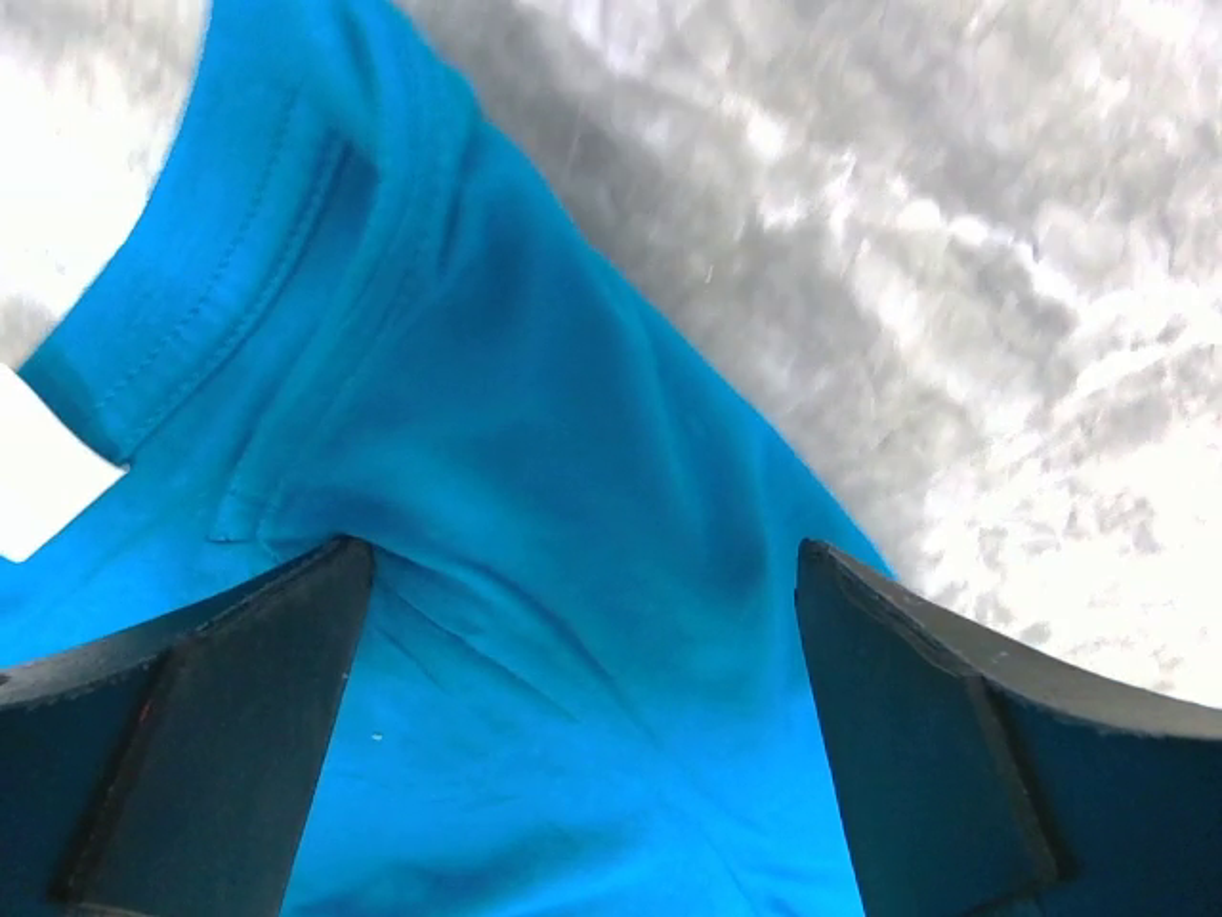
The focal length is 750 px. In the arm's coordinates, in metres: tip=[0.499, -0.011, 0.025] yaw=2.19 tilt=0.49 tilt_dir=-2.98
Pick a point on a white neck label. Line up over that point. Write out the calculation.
White neck label: at (52, 476)
Going straight down, the gripper lands at: (575, 544)
Error right in the picture ~ -0.095 m
Error up in the picture ~ 0.020 m
Picture right, in the arm's axes = (cos(yaw), sin(yaw)) = (cos(2.19), sin(2.19)) = (-0.580, 0.814)
Picture up, in the arm's axes = (-sin(yaw), cos(yaw)) = (-0.814, -0.580)
Move = error right * picture right + error up * picture up = -0.095 * (-0.580, 0.814) + 0.020 * (-0.814, -0.580) = (0.039, -0.089) m
Goal = tip + move = (0.499, -0.011) + (0.039, -0.089) = (0.538, -0.100) m
Distance to move = sqrt(0.039**2 + (-0.089)**2) = 0.097 m
Already lined up (within 0.02 m)? 0.097 >= 0.02, so no
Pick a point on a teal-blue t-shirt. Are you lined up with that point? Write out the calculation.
Teal-blue t-shirt: at (354, 329)
Going straight down, the gripper lands at: (575, 544)
Error right in the picture ~ -0.038 m
Error up in the picture ~ 0.047 m
Picture right, in the arm's axes = (cos(yaw), sin(yaw)) = (cos(2.19), sin(2.19)) = (-0.580, 0.814)
Picture up, in the arm's axes = (-sin(yaw), cos(yaw)) = (-0.814, -0.580)
Move = error right * picture right + error up * picture up = -0.038 * (-0.580, 0.814) + 0.047 * (-0.814, -0.580) = (-0.016, -0.058) m
Goal = tip + move = (0.499, -0.011) + (-0.016, -0.058) = (0.483, -0.069) m
Distance to move = sqrt((-0.016)**2 + (-0.058)**2) = 0.060 m
Lined up (within 0.02 m)? 0.060 >= 0.02, so no
